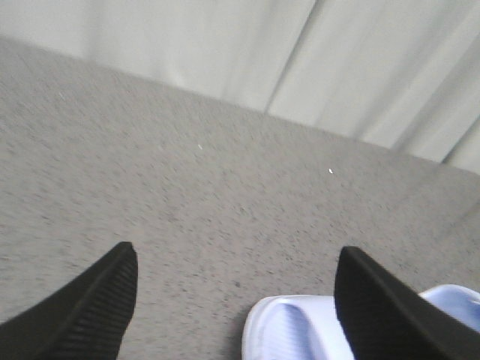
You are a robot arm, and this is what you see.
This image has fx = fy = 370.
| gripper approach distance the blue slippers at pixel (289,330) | 96 mm |
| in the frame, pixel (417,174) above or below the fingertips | above |
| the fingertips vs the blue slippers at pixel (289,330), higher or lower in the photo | higher |
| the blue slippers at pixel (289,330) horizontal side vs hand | right |
